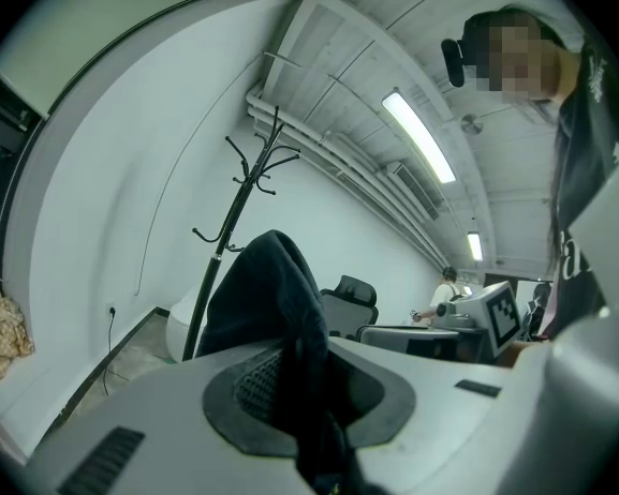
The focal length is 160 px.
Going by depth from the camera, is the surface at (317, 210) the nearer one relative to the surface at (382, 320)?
yep
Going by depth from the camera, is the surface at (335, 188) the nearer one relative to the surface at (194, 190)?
nope
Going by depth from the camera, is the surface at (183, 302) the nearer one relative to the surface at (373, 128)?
yep
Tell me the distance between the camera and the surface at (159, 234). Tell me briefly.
3.3 feet.
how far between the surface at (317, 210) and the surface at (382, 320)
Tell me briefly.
roughly 8.4 feet
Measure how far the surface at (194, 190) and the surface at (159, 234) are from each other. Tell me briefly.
The distance is about 2.1 feet.
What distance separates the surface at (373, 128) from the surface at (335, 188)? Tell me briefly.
3.2 feet or so.
